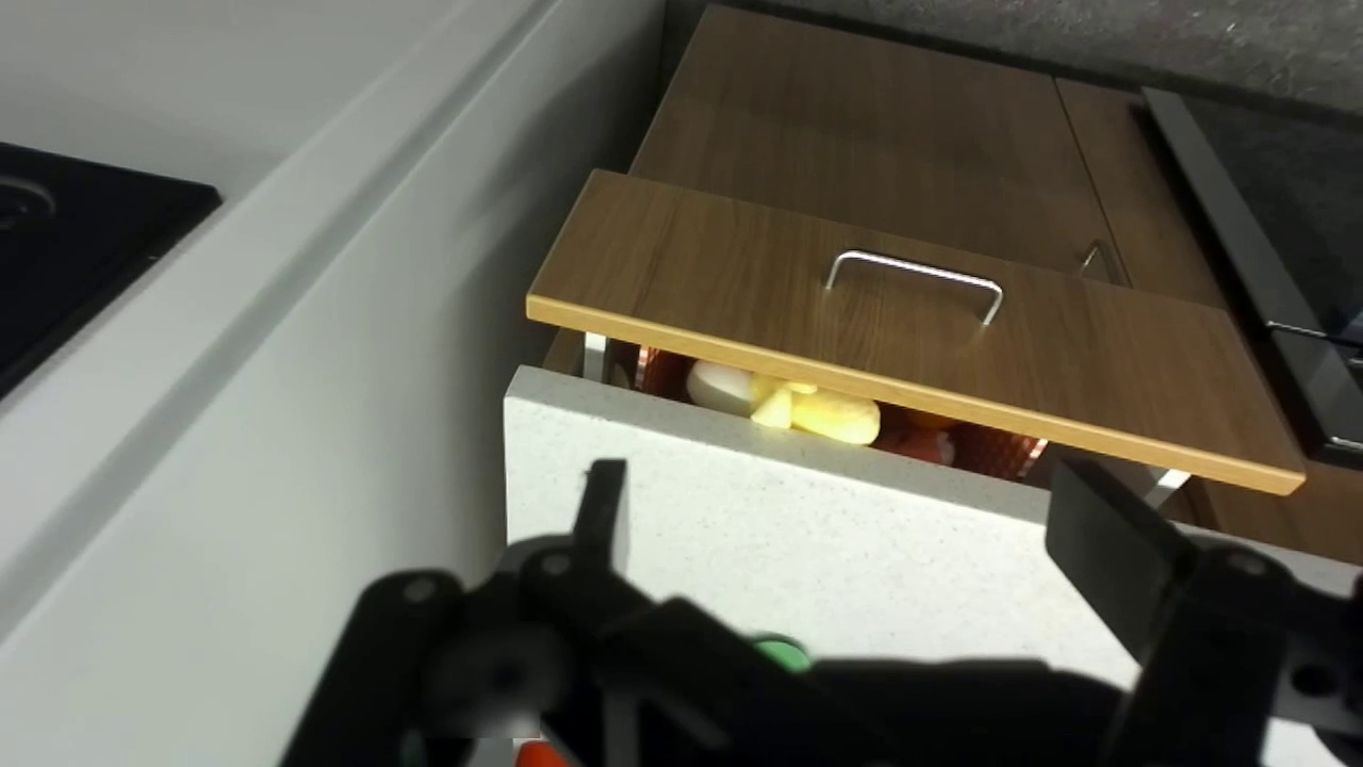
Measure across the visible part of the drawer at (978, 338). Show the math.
True size ≈ 44.9 cm
Edge pixels: (558, 240), (1273, 408)
Size in pixels = √((1273 - 558)² + (408 - 240)²) = 734 px
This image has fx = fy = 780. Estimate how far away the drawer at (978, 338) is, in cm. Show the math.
Distance from the camera = focal length × true size / size in pixels = 780 × 44.9 / 734 = 47.7 cm
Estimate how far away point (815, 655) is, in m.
0.60
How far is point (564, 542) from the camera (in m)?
0.12
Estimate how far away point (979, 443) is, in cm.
54.0
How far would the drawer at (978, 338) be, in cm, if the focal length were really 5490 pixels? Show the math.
Distance from the camera = focal length × true size / size in pixels = 5490 × 44.9 / 734 = 335.8 cm
